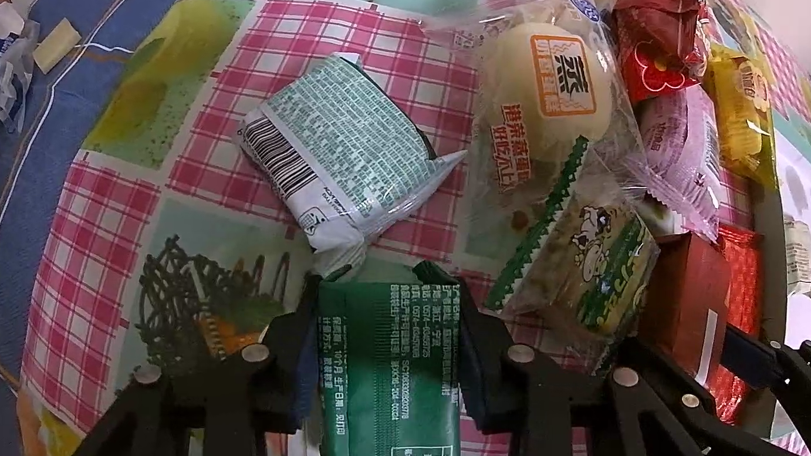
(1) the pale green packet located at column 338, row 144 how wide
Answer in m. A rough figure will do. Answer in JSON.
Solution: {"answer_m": 0.05}
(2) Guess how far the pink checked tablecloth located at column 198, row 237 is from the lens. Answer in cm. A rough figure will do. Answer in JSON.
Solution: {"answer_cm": 13}
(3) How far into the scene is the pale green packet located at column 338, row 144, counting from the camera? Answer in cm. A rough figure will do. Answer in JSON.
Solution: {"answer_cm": 12}
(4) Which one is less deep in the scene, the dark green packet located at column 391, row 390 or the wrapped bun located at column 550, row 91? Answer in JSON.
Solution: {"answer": "dark green packet"}
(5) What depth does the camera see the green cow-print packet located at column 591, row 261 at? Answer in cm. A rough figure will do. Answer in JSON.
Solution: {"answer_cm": 10}
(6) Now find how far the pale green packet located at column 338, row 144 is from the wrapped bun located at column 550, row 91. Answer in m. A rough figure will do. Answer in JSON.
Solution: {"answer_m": 0.08}
